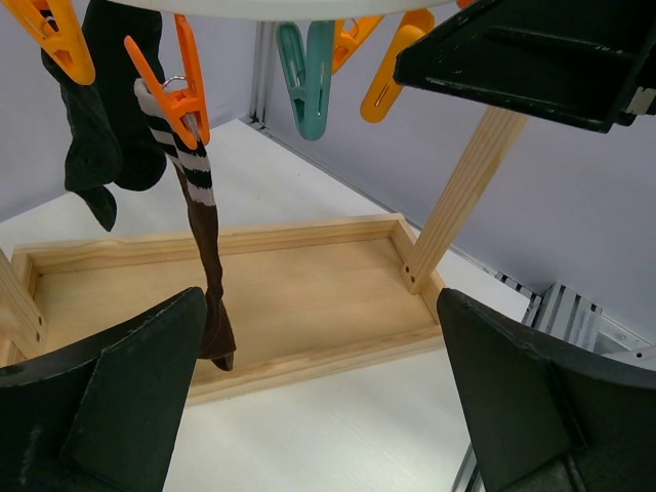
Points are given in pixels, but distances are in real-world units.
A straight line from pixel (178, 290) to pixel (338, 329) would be 23.1 centimeters long.
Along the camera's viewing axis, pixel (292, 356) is 48.0 centimeters out.
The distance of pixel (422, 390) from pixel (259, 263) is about 29.8 centimeters.
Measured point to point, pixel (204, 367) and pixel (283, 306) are 13.7 centimeters apart.
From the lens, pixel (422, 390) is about 53.9 centimeters away.
